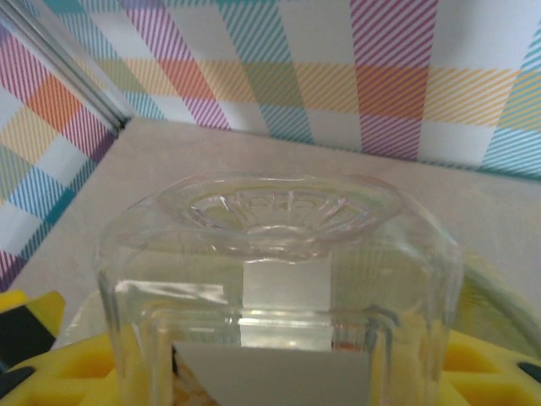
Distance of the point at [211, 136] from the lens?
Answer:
26.7 inches
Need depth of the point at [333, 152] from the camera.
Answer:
22.4 inches
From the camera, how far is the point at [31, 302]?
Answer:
9.6 inches
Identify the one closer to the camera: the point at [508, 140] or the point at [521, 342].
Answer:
the point at [521, 342]
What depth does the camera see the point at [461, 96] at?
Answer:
15.7 inches
